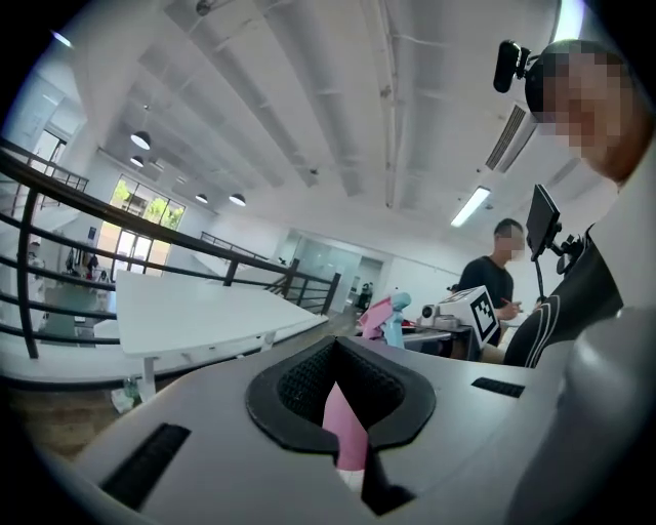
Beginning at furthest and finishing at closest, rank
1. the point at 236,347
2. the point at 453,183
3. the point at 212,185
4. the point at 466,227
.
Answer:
the point at 212,185
the point at 466,227
the point at 453,183
the point at 236,347

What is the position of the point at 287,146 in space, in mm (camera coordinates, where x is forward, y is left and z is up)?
(3427, 1143, 3054)

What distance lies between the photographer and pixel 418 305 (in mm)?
3564

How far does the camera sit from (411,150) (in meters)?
2.29

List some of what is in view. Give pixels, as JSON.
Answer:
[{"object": "thin pink strip", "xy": [343, 425]}]

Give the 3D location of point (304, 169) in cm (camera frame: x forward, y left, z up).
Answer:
(428.2, 79.8, 283.3)

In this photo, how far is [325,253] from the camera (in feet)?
21.45

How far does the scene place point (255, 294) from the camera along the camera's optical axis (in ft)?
4.21

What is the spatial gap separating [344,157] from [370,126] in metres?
1.11

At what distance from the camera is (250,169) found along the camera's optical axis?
461.8 cm

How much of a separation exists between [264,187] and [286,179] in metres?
1.27

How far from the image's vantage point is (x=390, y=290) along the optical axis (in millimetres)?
3847

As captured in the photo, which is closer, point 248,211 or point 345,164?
point 345,164

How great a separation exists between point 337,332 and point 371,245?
2.48m

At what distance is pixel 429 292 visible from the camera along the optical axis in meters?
3.54

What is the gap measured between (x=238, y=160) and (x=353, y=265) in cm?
569.1

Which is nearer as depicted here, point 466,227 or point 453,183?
point 453,183

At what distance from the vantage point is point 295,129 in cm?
284.7
